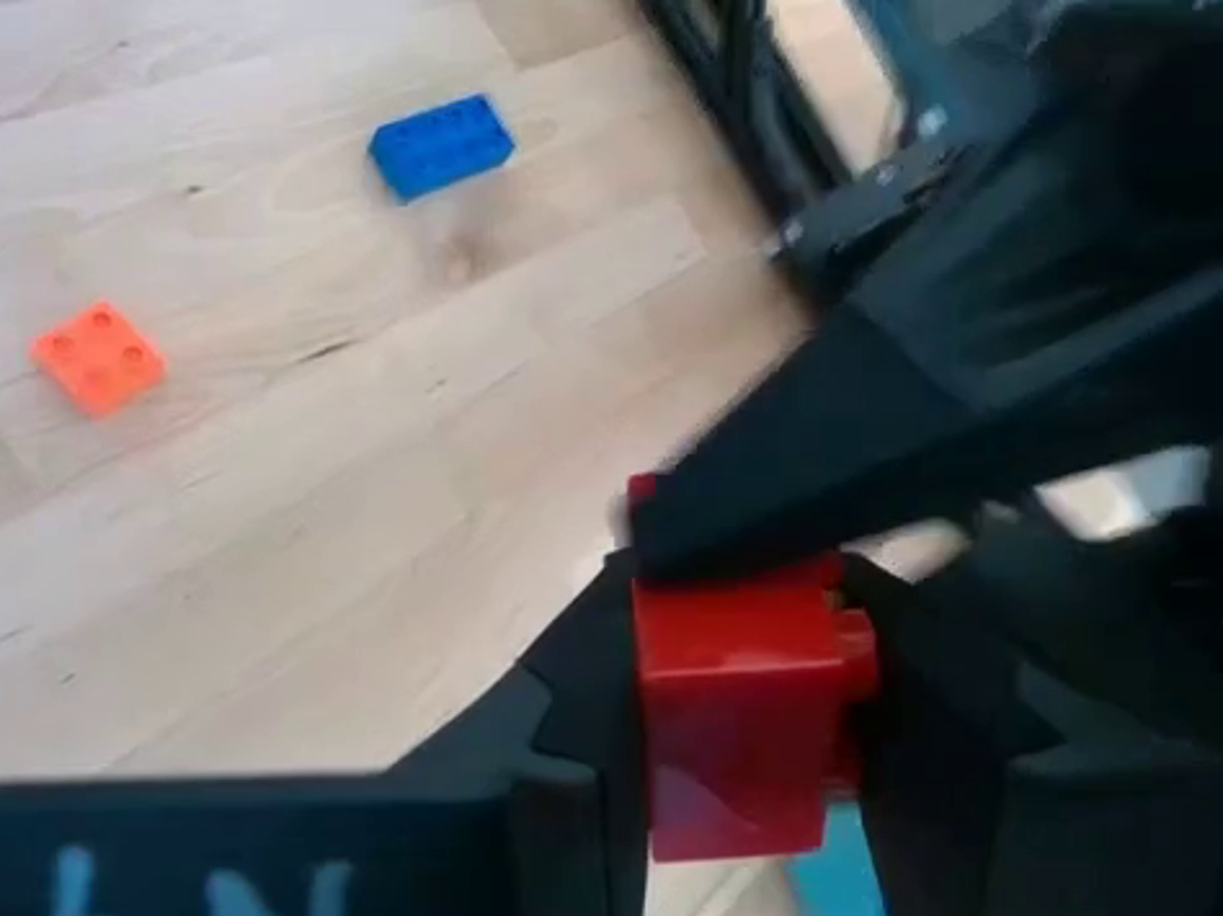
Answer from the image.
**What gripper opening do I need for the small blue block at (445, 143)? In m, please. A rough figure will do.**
0.03m

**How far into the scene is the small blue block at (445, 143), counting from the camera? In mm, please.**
410mm

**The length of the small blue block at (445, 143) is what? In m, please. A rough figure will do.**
0.06m

